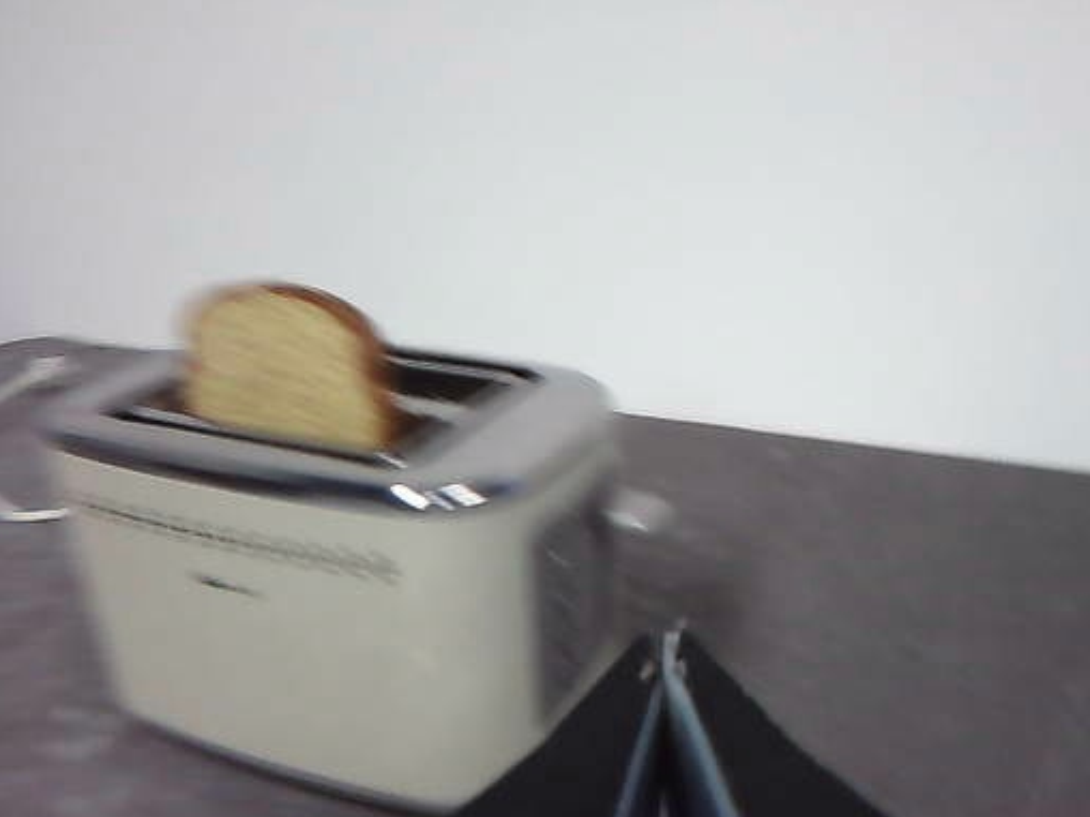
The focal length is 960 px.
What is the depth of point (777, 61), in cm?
71.9
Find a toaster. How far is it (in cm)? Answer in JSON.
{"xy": [329, 582], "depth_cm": 39.2}
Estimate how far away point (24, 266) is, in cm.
104.5
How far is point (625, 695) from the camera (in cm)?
10.8
